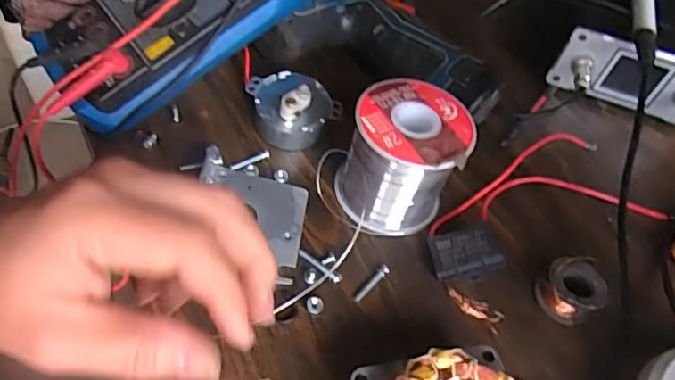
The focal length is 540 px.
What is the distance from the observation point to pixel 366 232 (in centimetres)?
32.6

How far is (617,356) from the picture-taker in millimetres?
308

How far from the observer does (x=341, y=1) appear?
0.384 m

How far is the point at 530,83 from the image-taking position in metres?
0.432

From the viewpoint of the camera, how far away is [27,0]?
1.160 ft

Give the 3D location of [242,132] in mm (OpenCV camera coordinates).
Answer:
(-65, -39, 354)

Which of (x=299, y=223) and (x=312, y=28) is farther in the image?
(x=312, y=28)

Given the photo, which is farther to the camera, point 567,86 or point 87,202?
point 567,86

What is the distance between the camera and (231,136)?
354mm

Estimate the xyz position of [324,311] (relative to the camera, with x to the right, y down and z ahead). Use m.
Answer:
(-0.009, 0.063, 0.292)

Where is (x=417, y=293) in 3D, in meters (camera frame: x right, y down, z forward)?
(0.042, 0.056, 0.312)

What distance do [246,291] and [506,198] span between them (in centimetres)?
20.5

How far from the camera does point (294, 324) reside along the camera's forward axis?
0.285 m

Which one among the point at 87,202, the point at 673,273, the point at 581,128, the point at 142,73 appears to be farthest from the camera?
the point at 581,128

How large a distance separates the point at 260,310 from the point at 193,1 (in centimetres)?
20.3

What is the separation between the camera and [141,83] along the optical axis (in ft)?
1.001

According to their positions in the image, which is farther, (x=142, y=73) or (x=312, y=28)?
(x=312, y=28)

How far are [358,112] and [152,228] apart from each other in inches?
5.41

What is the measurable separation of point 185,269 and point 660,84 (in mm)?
368

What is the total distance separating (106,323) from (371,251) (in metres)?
0.164

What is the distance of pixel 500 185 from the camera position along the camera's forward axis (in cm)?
35.6

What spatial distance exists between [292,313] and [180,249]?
0.109 metres

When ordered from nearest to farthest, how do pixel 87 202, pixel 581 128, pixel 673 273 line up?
pixel 87 202 → pixel 673 273 → pixel 581 128
